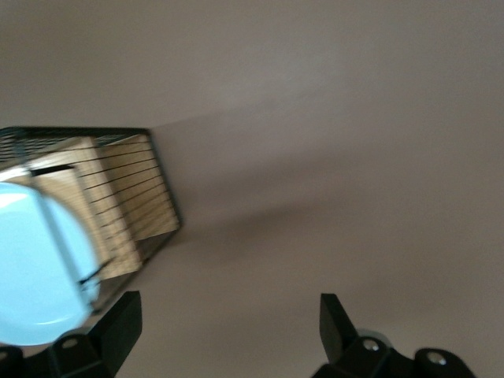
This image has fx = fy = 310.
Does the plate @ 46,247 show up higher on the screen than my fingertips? yes
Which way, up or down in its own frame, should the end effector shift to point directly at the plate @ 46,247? down
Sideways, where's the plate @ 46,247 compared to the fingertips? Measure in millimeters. 211 millimeters to the left
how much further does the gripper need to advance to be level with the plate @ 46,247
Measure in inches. 6.3 inches
